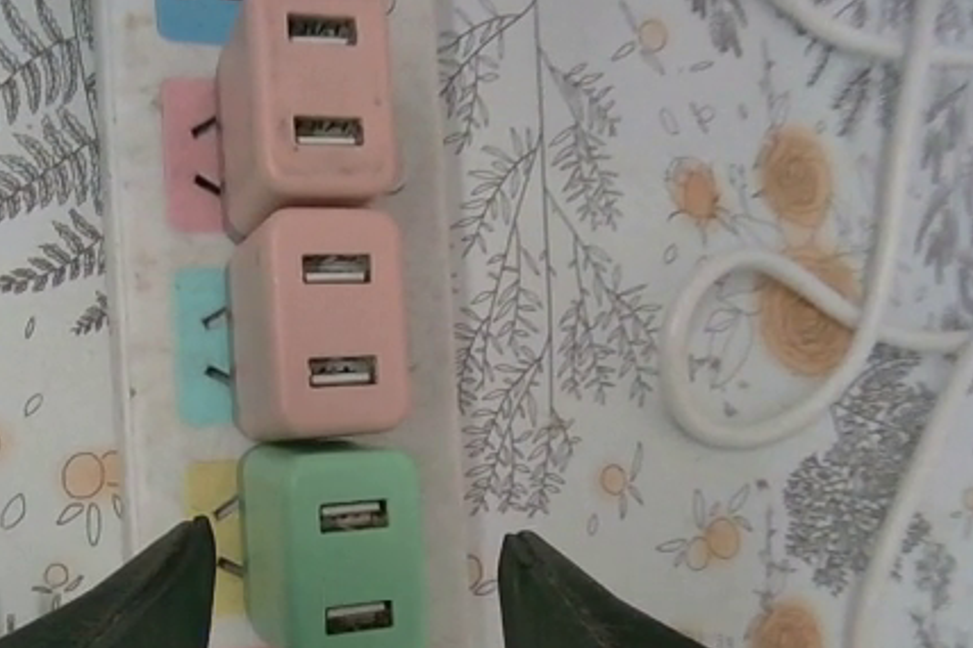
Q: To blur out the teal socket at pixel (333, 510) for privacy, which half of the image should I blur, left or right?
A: left
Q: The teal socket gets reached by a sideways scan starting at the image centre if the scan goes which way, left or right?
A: left
